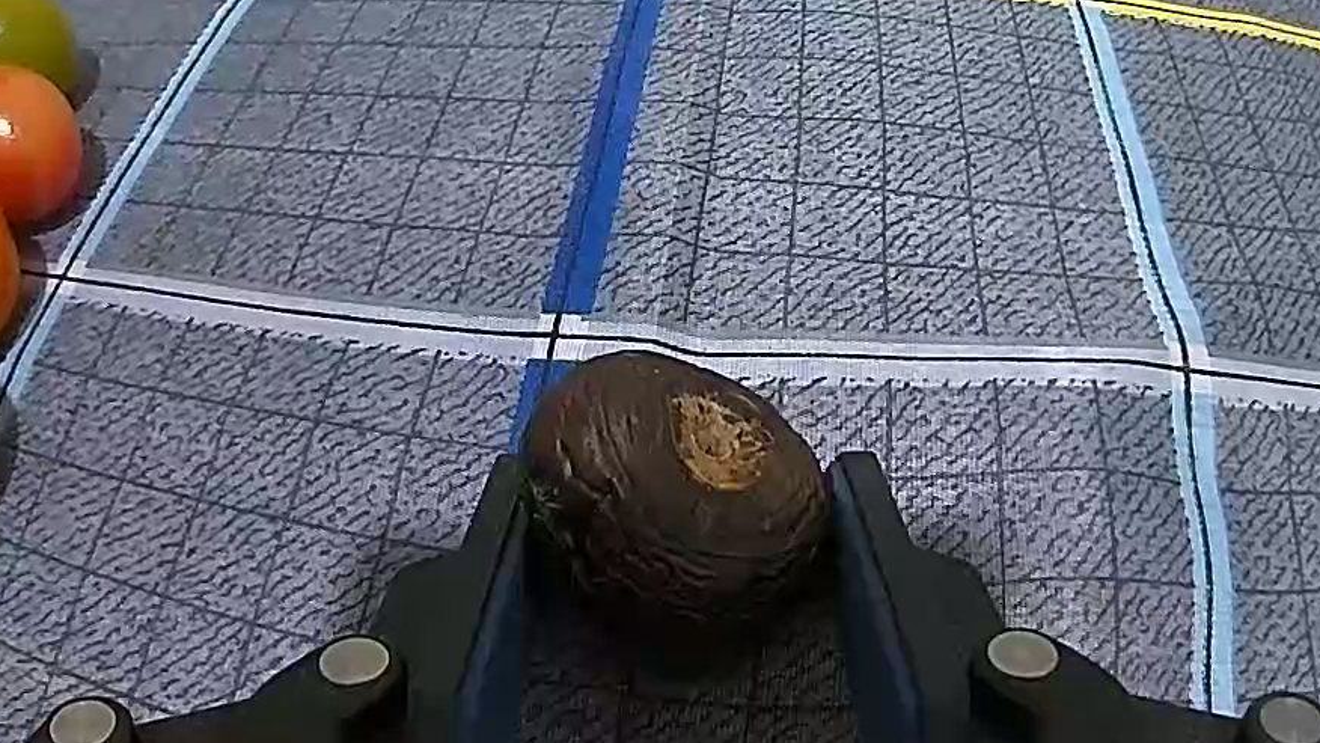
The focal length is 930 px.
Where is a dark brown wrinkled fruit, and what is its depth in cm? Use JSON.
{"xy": [675, 492], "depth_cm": 10.0}
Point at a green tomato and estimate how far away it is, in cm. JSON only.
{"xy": [14, 23], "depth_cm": 16.5}
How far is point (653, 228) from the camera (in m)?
0.16
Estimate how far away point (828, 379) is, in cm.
14.0
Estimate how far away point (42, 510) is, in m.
0.12
